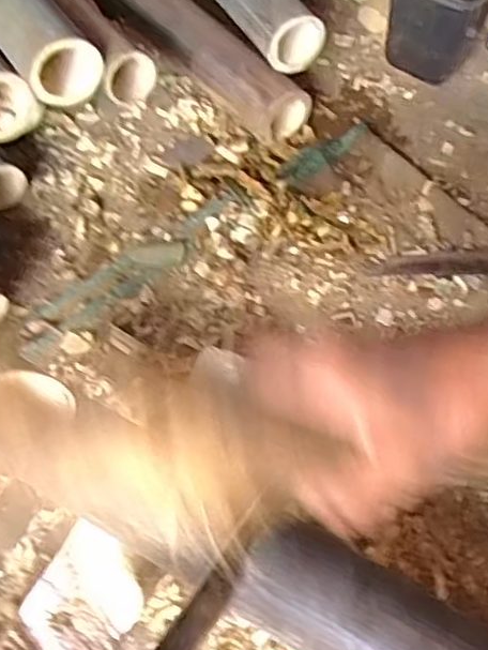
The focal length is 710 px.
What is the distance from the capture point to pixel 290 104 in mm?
788

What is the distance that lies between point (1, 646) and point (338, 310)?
1.280ft

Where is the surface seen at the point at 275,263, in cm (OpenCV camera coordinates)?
(3.2, -6.3, 71.5)

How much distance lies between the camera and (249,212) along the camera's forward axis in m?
0.747

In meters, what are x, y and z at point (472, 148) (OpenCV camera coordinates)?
(0.260, -0.201, 0.787)

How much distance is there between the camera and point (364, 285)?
0.695 m

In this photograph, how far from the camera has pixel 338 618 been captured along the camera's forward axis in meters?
0.455

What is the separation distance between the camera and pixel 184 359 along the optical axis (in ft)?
2.166

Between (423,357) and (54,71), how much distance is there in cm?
50.1

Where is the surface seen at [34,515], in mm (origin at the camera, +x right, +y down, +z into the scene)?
(-167, 151, 586)

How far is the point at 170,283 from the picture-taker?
2.316 ft

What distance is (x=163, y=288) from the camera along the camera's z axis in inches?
27.71

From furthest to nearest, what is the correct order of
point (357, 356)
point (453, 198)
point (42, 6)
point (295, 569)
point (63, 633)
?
point (453, 198) > point (42, 6) > point (63, 633) > point (295, 569) > point (357, 356)

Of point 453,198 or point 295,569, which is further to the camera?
point 453,198

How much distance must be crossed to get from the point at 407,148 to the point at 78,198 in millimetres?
373

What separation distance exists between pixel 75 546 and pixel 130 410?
13.5 centimetres

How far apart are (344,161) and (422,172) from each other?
0.287 ft

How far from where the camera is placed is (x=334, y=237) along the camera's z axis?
727mm

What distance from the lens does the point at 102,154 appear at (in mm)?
810

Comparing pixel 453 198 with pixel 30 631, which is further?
pixel 453 198

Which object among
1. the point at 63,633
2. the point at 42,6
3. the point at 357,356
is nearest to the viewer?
the point at 357,356

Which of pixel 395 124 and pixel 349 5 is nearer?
pixel 395 124

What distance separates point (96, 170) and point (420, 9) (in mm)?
404
